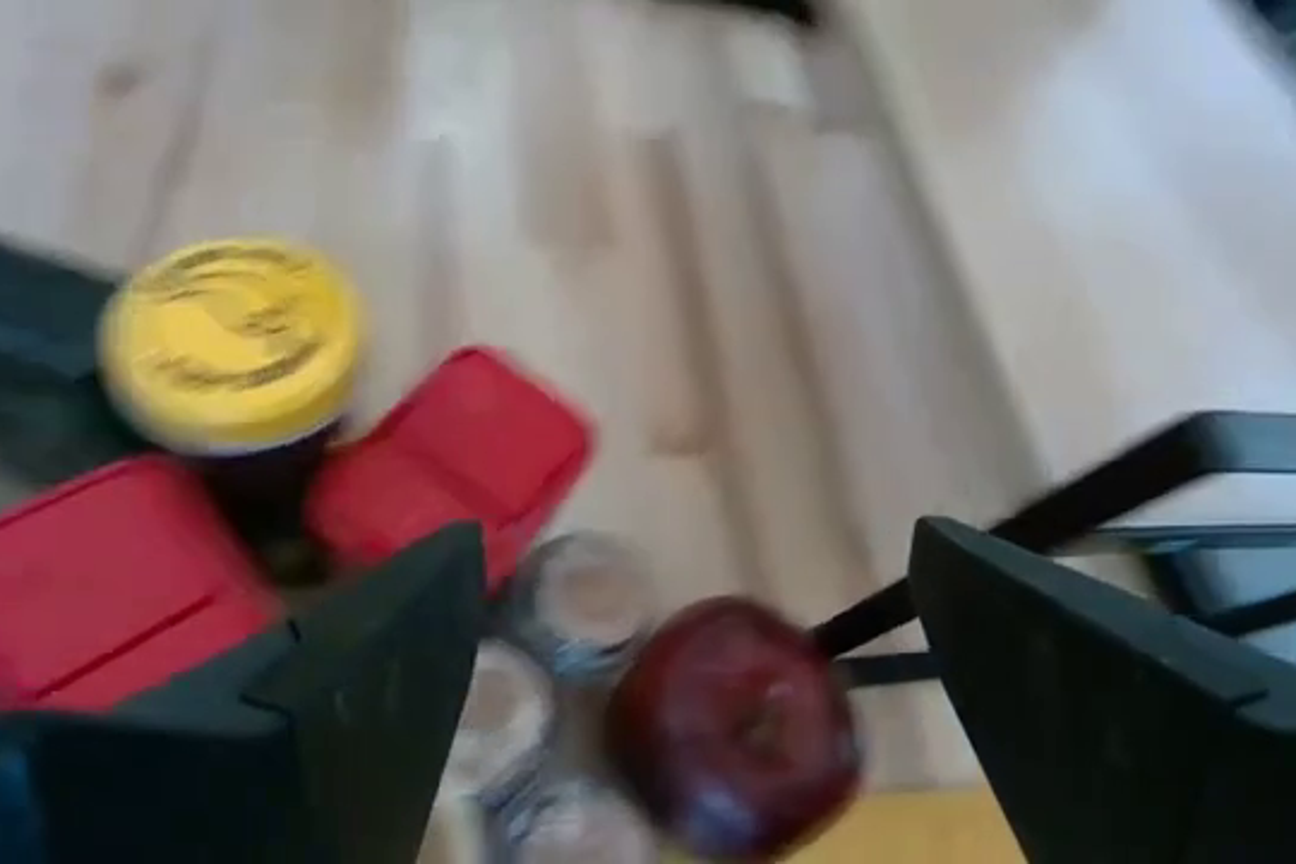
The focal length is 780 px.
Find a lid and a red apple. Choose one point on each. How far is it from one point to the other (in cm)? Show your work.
Lid: pixel (229, 334), depth ≈ 15.9 cm
Red apple: pixel (730, 721), depth ≈ 19.0 cm
Gap in the image plane ≈ 14.0 cm
Depth gap = 19.0 - 15.9 = 3.1 cm
Distance = √(gap in the image plane² + depth gap²) = √(14.0² + 3.1²) = 14.3 cm
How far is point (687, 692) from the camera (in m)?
0.194
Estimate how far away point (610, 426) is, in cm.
30.5
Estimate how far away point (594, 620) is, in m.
0.208
